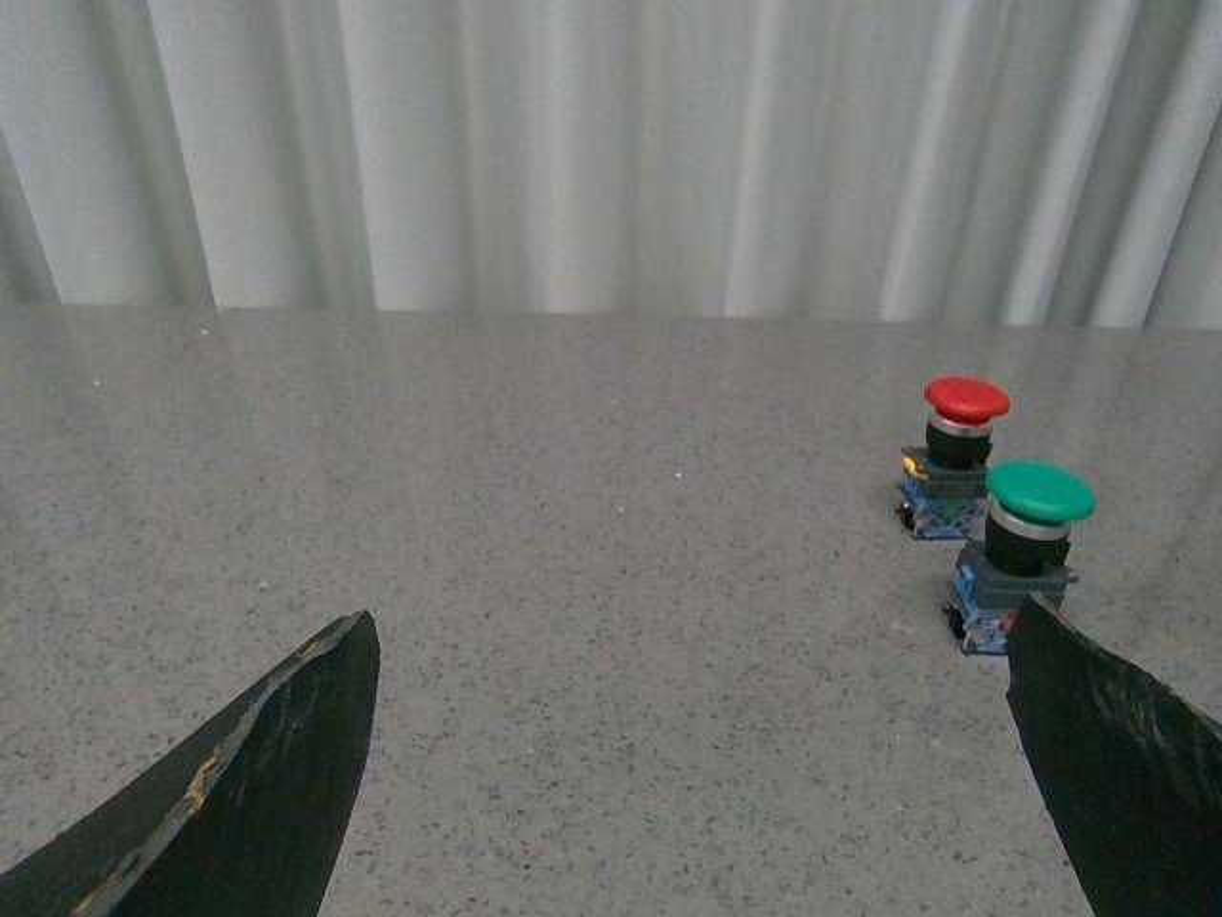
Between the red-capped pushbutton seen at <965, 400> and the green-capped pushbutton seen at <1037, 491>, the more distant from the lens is the red-capped pushbutton.
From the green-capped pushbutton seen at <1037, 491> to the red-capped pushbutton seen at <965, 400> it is 3 in.
